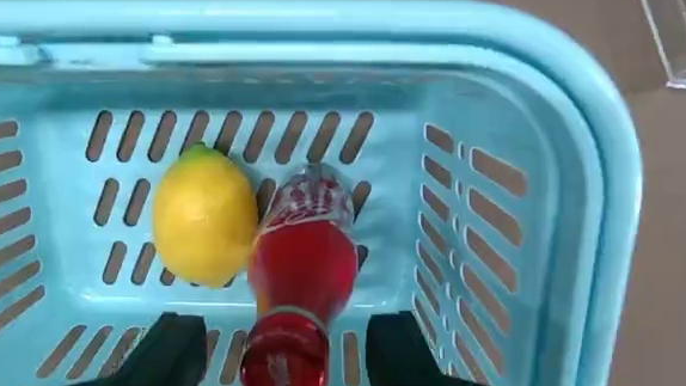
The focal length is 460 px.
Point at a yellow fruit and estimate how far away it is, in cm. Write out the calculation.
Location: (206, 216)
Opposite edges: (190, 282), (218, 152)
Apparent size = √((218 - 190)² + (282 - 152)²) = 133 px
Real size ≈ 8.2 cm
Distance from the camera = focal length × real size / apparent size = 460 × 8.2 / 133 = 28.4 cm
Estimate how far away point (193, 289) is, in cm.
34.1
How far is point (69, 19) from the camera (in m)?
0.127
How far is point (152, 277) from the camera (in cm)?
34.1
